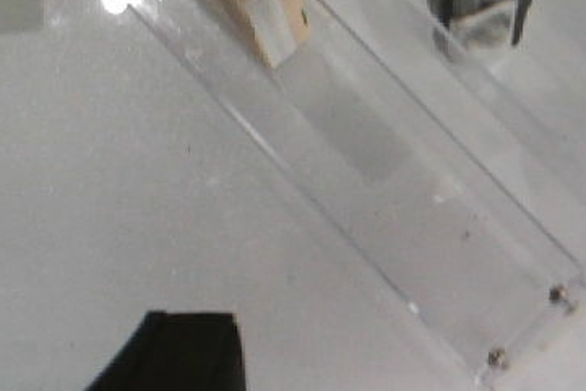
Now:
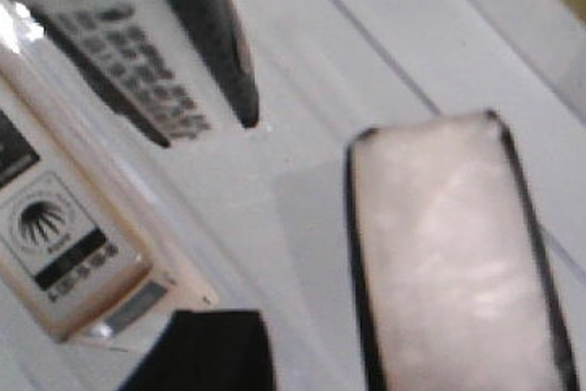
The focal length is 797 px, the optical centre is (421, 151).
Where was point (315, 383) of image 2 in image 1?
[385, 87]
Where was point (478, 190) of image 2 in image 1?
out of view
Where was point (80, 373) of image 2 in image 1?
[216, 84]
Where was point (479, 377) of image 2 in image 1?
out of view
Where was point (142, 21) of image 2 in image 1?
out of view
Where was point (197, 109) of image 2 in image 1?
out of view
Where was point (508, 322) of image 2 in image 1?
out of view
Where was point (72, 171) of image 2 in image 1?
out of view
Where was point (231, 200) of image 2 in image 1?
out of view
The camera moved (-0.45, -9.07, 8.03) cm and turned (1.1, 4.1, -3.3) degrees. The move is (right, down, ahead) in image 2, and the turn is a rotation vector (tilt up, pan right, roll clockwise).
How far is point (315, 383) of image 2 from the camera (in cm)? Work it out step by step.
In image 1: (385, 87)
Lens distortion: small
Corrected for the turn = (385, 87) rotated by (-1.1, -4.1, 3.3) degrees = (331, 98)
Parallax in y = 98 - 383 = -285 px
Pixels from centre = 98 - 151 = -53 px
Depth = (focal length · move down - pixels from centre · move ahead) / parallax = (797 · (-9.07) - (-53) · 8.03) / (-285) = (-7228.79 - (-425.59)) / (-285) = -6803.2 / (-285) = 23.9 cm
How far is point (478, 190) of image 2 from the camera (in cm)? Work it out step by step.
In image 1: out of view, so can't triangulate
Depth ≈ 10.4 cm
